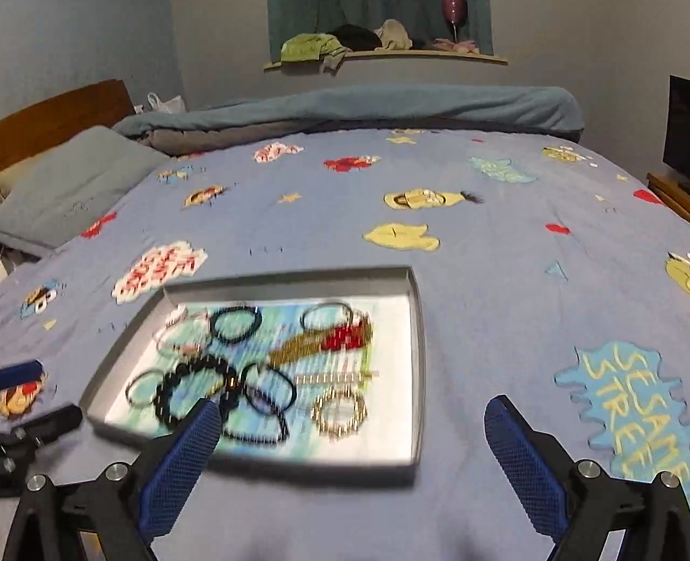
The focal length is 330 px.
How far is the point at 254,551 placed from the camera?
0.14 m

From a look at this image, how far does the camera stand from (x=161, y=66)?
1.63m

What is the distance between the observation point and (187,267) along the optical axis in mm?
440

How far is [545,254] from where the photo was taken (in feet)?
1.15

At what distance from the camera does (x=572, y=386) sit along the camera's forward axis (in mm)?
202

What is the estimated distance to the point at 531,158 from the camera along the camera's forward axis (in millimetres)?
672

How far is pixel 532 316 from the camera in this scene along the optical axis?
0.27 meters

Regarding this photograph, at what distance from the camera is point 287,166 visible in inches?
30.63

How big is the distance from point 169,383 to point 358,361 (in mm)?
174

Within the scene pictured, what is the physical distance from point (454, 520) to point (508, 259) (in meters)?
0.29

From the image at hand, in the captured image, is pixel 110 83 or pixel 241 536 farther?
pixel 110 83

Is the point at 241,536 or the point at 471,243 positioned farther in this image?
the point at 471,243

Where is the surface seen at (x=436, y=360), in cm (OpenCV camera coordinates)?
(7.2, 6.3, 24.8)

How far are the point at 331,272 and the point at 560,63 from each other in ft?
7.93

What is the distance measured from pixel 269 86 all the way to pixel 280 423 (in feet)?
7.62

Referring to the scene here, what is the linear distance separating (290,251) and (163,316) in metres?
0.18

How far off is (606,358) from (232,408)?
317mm

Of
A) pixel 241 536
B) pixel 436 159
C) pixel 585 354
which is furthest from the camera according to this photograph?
pixel 436 159

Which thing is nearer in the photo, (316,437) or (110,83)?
(316,437)

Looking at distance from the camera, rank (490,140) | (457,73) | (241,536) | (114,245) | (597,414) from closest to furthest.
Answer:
(241,536) → (597,414) → (114,245) → (490,140) → (457,73)

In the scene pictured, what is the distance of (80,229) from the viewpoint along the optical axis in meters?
0.64

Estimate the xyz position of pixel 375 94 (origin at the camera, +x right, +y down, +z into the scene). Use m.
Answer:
(0.100, -0.648, 1.013)

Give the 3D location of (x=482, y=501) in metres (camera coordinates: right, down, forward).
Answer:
(0.083, 0.130, 0.152)
